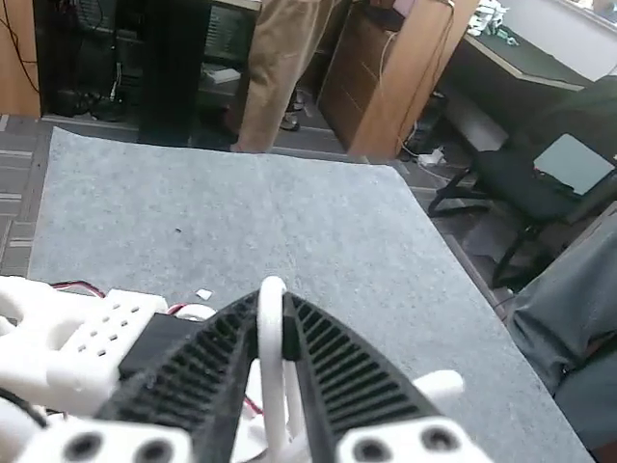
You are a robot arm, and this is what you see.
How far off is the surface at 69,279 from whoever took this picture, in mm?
444 mm

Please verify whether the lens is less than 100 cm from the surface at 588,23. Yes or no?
no

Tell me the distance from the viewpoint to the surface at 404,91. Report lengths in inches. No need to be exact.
79 in

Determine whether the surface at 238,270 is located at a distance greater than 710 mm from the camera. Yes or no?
no

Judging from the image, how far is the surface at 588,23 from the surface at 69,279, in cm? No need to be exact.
254 cm

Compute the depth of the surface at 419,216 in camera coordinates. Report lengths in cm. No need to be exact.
72 cm

